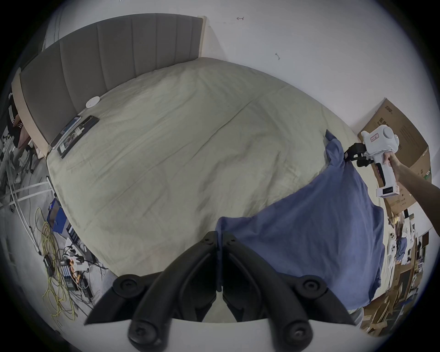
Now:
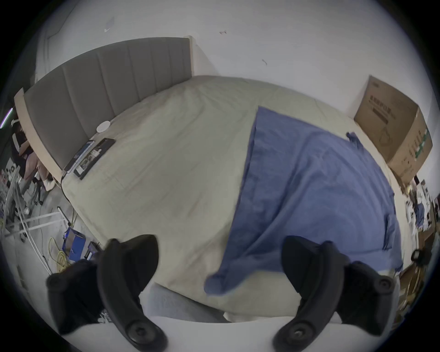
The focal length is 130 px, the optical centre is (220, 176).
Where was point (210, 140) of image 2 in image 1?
[188, 132]
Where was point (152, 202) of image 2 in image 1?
[115, 194]
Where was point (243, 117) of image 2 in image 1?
[233, 111]
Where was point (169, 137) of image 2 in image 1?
[147, 123]
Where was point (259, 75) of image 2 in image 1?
[268, 69]
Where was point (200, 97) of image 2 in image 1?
[196, 81]
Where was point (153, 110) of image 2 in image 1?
[143, 89]
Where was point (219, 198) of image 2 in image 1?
[178, 202]
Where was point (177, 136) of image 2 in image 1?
[156, 123]
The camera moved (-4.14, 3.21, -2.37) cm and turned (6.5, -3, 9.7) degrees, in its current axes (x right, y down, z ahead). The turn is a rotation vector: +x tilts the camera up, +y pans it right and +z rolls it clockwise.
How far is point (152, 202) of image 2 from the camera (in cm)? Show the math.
Same point in image 1: (115, 194)
Lens distortion: too large to triangulate
Depth ≈ 19.1 cm
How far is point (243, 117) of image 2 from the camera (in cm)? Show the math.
Same point in image 1: (233, 111)
Lens distortion: too large to triangulate
Depth ≈ 35.5 cm
